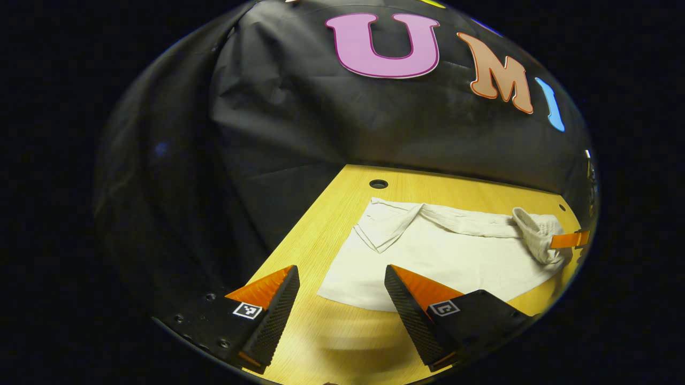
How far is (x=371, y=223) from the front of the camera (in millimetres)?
318

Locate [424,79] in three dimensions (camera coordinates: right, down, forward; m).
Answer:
(0.216, -0.349, 0.310)

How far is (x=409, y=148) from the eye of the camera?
47.0cm

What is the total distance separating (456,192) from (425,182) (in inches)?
4.05

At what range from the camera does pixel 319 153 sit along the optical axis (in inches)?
21.10

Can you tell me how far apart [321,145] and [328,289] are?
1.514ft

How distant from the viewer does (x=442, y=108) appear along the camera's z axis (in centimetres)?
35.4

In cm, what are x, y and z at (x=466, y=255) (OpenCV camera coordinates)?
(21.0, 11.4, 21.5)

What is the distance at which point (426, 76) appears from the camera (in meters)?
0.30

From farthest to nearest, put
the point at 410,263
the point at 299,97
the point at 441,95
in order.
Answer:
the point at 299,97 → the point at 441,95 → the point at 410,263

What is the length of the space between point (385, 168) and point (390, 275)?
47.8 cm

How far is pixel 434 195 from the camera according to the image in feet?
1.33

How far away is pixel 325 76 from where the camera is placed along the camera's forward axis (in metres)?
0.36

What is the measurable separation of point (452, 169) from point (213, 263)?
35.69 inches

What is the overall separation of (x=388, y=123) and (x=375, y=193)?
0.23 meters

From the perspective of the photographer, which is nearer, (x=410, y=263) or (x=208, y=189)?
(x=410, y=263)

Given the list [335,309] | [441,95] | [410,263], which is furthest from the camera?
[441,95]

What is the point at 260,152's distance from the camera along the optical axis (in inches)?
19.95

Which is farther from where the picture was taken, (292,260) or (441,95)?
(441,95)

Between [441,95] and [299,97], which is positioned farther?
[299,97]

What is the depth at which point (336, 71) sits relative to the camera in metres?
0.35

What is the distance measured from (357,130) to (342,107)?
3.52 inches

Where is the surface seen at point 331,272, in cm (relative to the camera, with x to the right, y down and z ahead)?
(-1.5, 12.5, 22.2)
